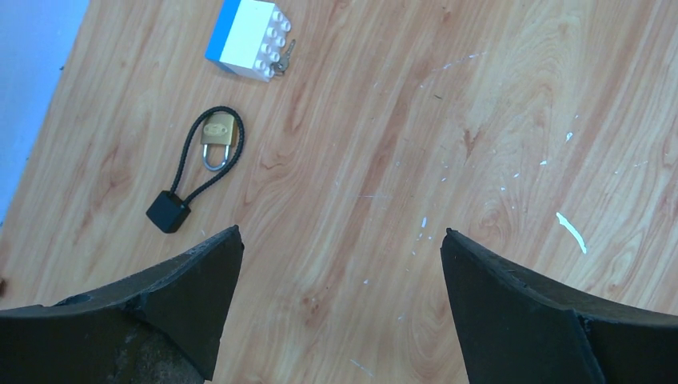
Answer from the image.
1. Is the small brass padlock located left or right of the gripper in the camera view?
Left.
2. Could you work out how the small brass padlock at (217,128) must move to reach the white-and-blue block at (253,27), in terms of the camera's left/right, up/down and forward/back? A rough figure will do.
Right: 4 centimetres, up: 9 centimetres and back: 3 centimetres.
